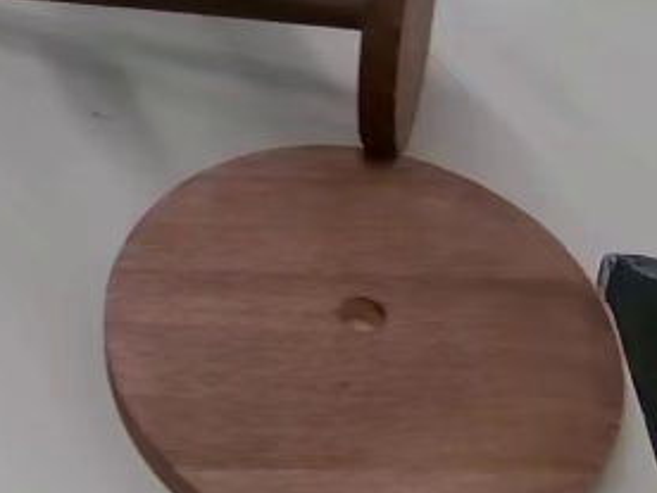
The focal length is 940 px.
> Judging from the image, how far is the spot at pixel <453, 210> from the spot at pixel <479, 487>?
Options: 4 cm | 20 cm | 2 cm | 9 cm
9 cm
> Distance of the spot at pixel <429, 75> from the lens?
Options: 37 cm | 57 cm | 23 cm
37 cm
> please estimate depth for the spot at pixel <115, 32>
Options: 35 cm | 8 cm | 17 cm
35 cm
> How far is the spot at pixel <448, 127> away from the spot at pixel <539, 310>?
Options: 1 cm | 5 cm | 9 cm | 2 cm
9 cm
> How far do you reckon the spot at pixel <115, 32> is from the spot at pixel <429, 75>?
Options: 12 cm | 7 cm | 4 cm
12 cm
